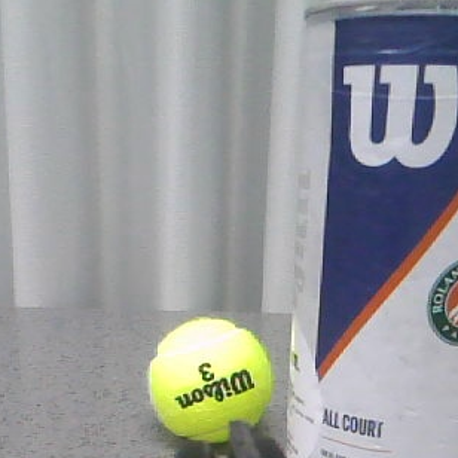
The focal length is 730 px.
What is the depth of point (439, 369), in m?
0.25
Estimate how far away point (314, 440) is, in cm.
26.9
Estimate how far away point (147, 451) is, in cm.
39.3
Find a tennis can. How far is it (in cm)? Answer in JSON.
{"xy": [405, 295], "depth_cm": 24.1}
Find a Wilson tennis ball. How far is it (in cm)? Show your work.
Position in the image: (210, 381)
Edge pixels: (147, 379), (274, 379)
Apparent span = 274 - 147 = 127 px
Actual span ≈ 6.8 cm
Depth = focal length · actual span / apparent span = 730 · 6.8 / 127 = 39.1 cm
